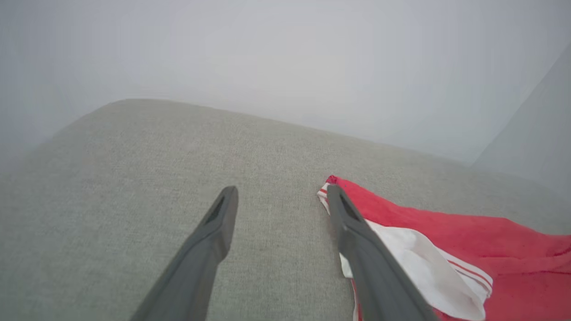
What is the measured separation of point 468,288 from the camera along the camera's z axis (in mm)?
191

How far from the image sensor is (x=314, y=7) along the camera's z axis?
48.9 centimetres

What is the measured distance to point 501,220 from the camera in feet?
0.921

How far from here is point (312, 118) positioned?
2.109 ft

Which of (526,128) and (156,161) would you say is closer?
(156,161)

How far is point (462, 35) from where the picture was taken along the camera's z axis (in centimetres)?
52.0

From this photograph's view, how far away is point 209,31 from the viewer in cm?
51.2

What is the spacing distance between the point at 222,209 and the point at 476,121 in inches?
33.10

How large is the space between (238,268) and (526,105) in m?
0.893

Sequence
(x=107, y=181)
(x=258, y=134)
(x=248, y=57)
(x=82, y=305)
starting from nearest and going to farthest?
1. (x=82, y=305)
2. (x=107, y=181)
3. (x=258, y=134)
4. (x=248, y=57)

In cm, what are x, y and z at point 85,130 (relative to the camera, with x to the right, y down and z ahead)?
(-29.2, -4.4, 31.7)

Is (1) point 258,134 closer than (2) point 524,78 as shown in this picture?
Yes

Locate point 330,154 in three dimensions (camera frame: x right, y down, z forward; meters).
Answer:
(0.072, -0.010, 0.361)

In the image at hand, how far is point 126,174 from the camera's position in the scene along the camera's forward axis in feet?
0.836

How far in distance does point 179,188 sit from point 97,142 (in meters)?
0.153

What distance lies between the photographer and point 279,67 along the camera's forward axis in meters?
0.560

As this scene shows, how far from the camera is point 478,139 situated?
69.2 cm

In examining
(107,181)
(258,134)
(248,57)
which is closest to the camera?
(107,181)

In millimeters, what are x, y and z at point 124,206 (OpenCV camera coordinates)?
(-160, 46, 219)

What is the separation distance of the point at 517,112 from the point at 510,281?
674 millimetres

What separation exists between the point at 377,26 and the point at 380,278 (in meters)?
0.598

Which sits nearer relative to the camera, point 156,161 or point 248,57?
point 156,161

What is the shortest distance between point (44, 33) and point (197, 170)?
62.4cm
